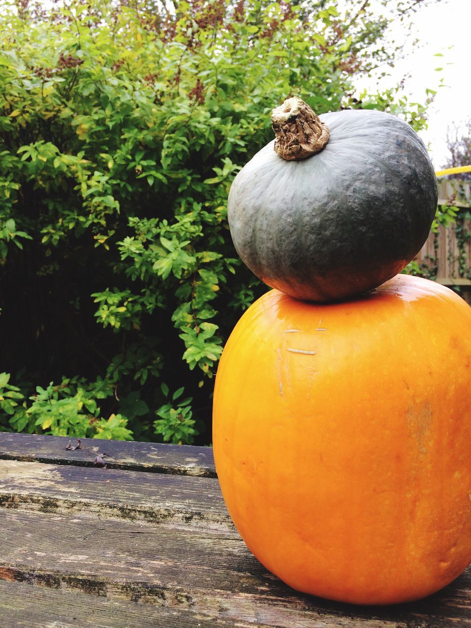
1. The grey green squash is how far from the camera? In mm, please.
Around 663 mm.
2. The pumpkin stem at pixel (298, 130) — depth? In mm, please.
Looks like 690 mm.
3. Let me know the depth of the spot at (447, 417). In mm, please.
The depth is 662 mm.
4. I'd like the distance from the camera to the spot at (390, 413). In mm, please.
It's 657 mm away.
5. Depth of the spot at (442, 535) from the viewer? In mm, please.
The camera is 672 mm from the spot at (442, 535).
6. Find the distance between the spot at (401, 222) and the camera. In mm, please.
About 668 mm from the camera.
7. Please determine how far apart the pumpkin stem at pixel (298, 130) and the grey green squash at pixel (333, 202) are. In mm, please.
Best guess: 81 mm.
